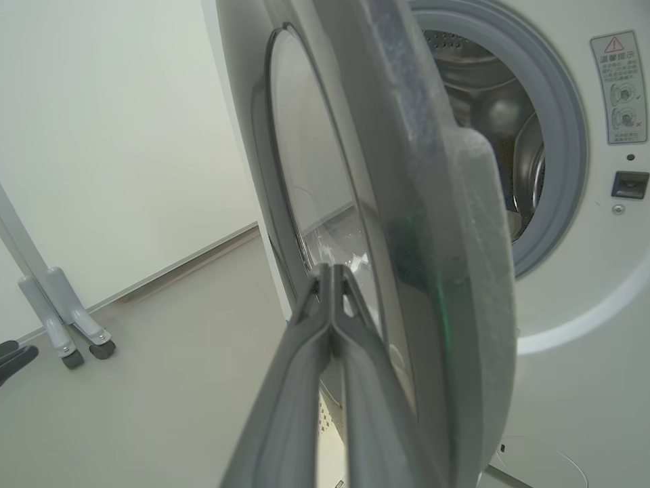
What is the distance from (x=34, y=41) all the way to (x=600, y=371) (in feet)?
4.13

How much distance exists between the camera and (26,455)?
0.62m

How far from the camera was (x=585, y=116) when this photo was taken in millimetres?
245

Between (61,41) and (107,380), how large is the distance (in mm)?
872

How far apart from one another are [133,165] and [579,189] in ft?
3.69

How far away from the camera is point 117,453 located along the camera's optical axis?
0.61m

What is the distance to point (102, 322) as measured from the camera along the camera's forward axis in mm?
1020

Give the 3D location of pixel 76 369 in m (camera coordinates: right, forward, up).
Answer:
(-0.643, 0.835, -0.325)

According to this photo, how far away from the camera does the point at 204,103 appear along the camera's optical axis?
3.723ft

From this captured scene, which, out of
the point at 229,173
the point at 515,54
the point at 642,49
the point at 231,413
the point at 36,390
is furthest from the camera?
the point at 229,173

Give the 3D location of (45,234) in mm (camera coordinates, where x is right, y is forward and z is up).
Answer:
(-792, 909, 28)

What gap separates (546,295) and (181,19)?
3.967ft

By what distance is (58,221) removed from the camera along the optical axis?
92.5 cm

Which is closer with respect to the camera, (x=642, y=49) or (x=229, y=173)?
(x=642, y=49)

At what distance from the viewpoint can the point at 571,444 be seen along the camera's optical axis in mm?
367

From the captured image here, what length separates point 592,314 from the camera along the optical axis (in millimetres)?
299

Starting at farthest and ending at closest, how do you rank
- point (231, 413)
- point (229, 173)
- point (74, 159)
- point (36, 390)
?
point (229, 173) > point (74, 159) > point (36, 390) > point (231, 413)

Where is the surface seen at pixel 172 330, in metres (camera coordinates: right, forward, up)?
(-0.425, 0.923, -0.241)

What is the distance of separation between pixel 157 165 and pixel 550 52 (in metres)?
1.11

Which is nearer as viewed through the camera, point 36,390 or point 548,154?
point 548,154

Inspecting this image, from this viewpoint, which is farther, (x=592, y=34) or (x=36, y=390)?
(x=36, y=390)

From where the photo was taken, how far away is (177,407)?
0.69m

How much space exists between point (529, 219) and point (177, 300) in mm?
1013
